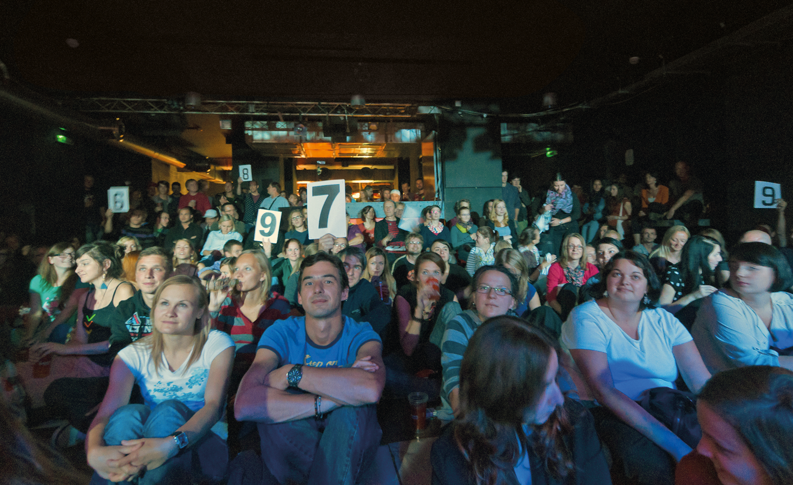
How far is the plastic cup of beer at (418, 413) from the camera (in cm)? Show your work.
Edges: (416, 391), (424, 429)
Physical size ≈ 23.3 cm
Apparent size = √((424 − 416)² + (429 − 391)²) = 39 px
Focal length ≈ 400 px
Depth = focal length × physical size ÷ apparent size = 400 × 23.3 ÷ 39 = 239.0 cm
